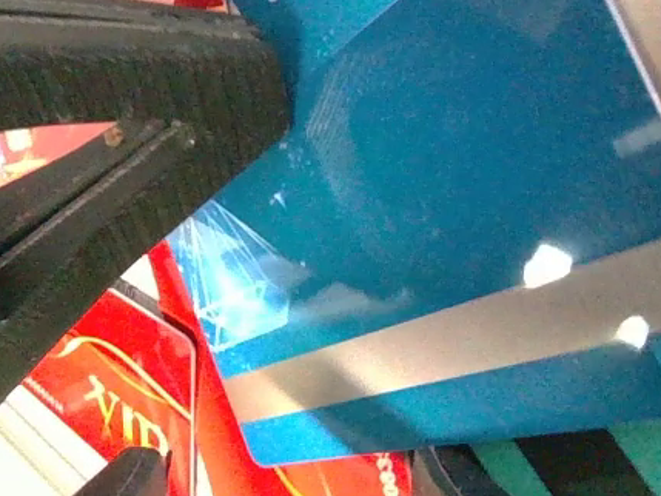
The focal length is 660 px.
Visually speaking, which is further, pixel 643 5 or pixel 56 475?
pixel 56 475

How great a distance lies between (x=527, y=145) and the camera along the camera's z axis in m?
0.08

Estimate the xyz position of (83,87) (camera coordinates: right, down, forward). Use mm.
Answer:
(-29, -19, 74)

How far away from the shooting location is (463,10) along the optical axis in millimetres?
77

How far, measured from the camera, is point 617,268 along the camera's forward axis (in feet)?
0.24

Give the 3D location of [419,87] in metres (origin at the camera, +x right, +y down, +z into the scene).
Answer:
(0.011, -0.020, 0.083)

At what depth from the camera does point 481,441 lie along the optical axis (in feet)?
0.30

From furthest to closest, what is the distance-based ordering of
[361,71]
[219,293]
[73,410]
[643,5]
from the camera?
[73,410] → [219,293] → [361,71] → [643,5]

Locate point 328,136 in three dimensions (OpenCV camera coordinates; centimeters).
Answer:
(0.0, -1.6, 9.3)

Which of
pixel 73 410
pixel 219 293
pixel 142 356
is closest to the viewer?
pixel 219 293

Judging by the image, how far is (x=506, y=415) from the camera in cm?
8.8

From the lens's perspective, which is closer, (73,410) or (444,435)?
(444,435)

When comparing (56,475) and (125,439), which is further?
(56,475)

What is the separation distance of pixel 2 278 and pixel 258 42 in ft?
0.16

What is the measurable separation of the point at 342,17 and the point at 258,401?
2.68 inches

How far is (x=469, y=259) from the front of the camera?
8.5 centimetres

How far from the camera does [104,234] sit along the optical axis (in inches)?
3.43

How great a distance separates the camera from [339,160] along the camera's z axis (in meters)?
0.09

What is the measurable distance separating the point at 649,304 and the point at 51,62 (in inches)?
2.77

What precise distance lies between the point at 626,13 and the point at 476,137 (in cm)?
2.0

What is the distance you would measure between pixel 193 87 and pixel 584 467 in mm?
69

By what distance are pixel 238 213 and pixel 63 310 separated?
0.03 m

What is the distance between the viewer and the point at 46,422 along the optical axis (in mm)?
189
